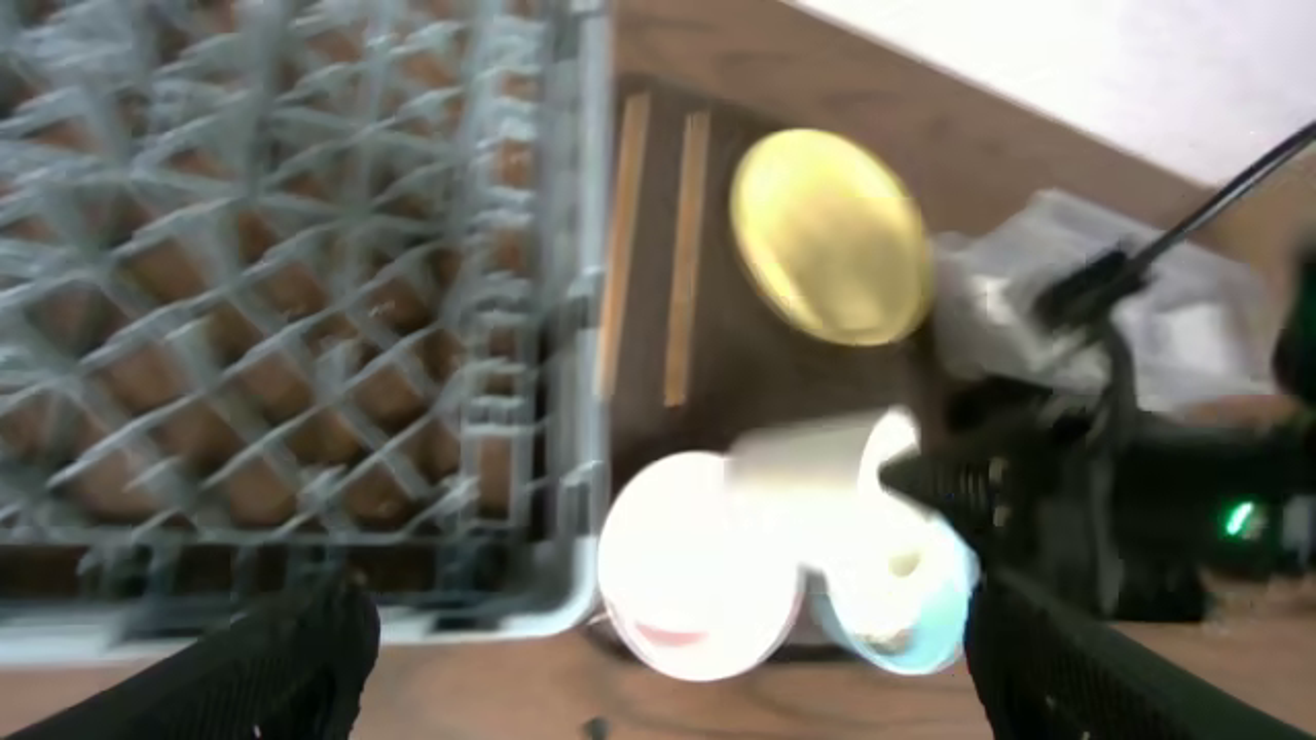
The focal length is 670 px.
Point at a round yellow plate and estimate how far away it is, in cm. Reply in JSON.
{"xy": [825, 212], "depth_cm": 54.7}
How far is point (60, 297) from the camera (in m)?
0.297
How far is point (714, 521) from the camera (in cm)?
40.8
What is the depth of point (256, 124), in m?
0.355
